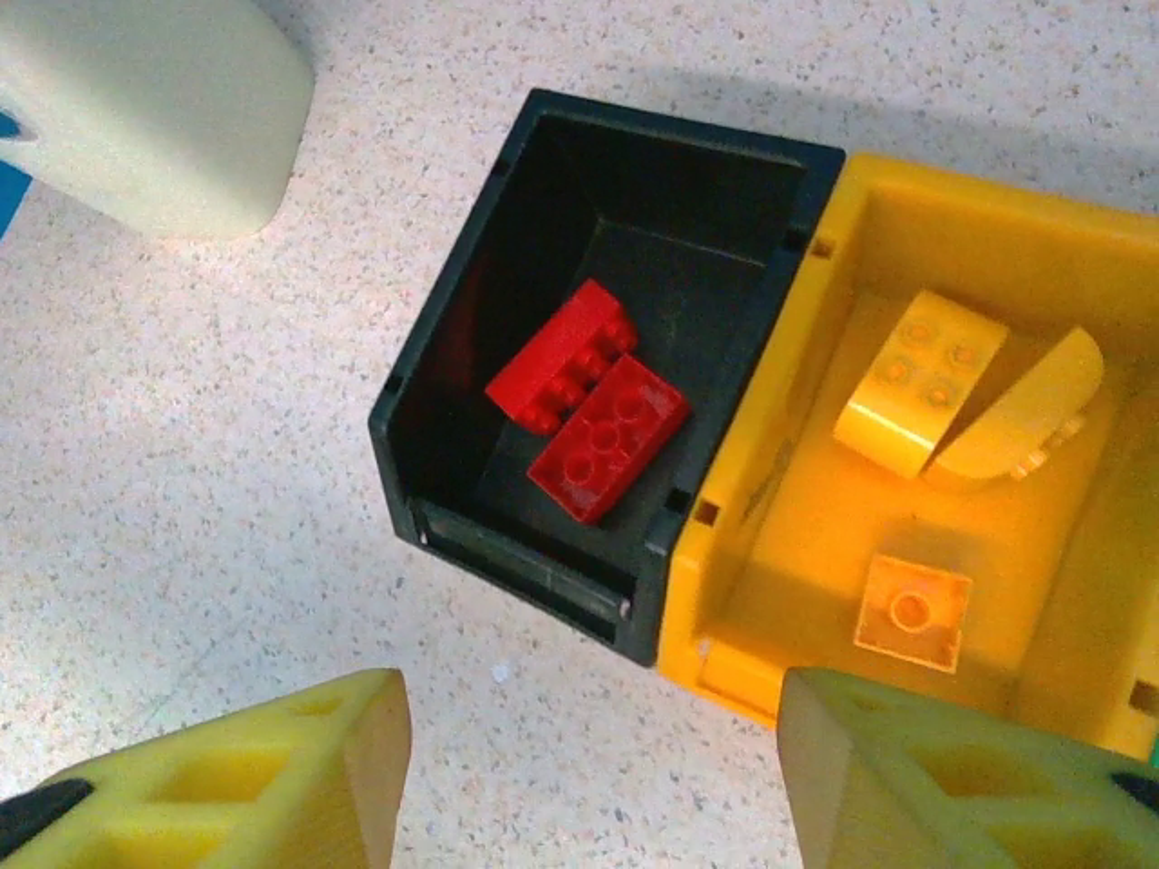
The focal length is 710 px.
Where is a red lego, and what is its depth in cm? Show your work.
Pixel: (634, 411)
Opposite edges: (557, 502), (659, 379)
Span in pixels = sqrt((659 - 557)^2 + (502 - 379)^2) = 160 px
True span ≈ 6.4 cm
Distance = focal length * true span / span in pixels = 710 * 6.4 / 160 = 28.4 cm
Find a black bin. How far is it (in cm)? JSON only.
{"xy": [685, 216], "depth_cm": 29.3}
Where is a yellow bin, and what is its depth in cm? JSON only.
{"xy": [1056, 551], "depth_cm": 24.4}
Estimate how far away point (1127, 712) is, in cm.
16.8
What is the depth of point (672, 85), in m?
0.340
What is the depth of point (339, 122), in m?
0.403
